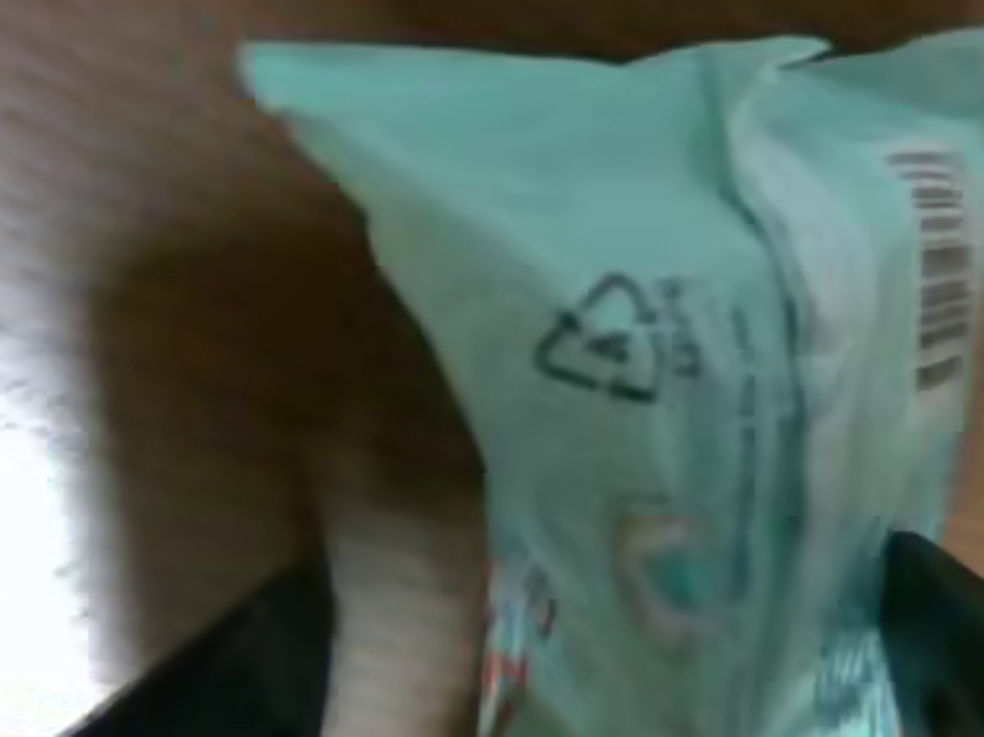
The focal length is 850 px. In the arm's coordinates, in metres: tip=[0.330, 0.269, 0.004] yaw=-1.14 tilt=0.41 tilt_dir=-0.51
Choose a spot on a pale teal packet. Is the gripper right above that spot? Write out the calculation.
Pale teal packet: at (719, 371)
Where the gripper would land: (579, 624)
Gap right in the picture ≈ 0.007 m
Gap up in the picture ≈ 0.033 m
Picture right, in the arm's axes = (cos(yaw), sin(yaw)) = (cos(-1.14), sin(-1.14)) = (0.418, -0.909)
Picture up, in the arm's axes = (-sin(yaw), cos(yaw)) = (0.909, 0.418)
Move = gap right · picture right + gap up · picture up = 0.007 · (0.418, -0.909) + 0.033 · (0.909, 0.418) = (0.033, 0.007) m
Target = tip + move = (0.330, 0.269) + (0.033, 0.007) = (0.363, 0.276) m
Distance to move = √(0.033² + 0.007²) = 0.034 m
Lined up (within 0.02 m)? 0.034 ≥ 0.02, so no
